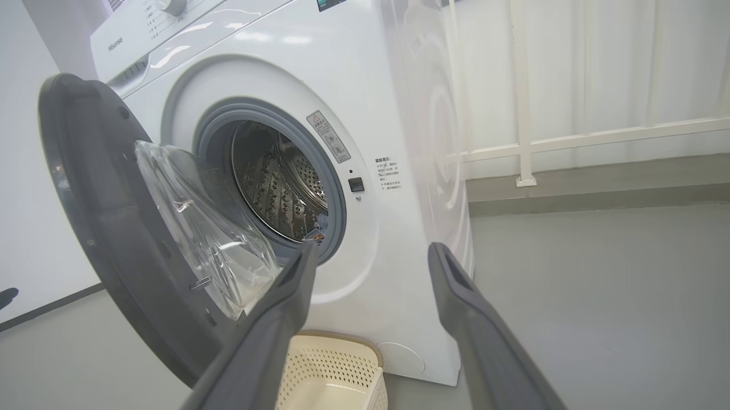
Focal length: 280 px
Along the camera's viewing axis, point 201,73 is 47 centimeters out.
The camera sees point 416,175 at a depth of 41 centimeters.
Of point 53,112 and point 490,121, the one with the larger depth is point 490,121.
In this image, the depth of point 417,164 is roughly 42 centimeters.
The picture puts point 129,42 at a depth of 50 centimeters.
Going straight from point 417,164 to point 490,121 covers 116 centimeters.
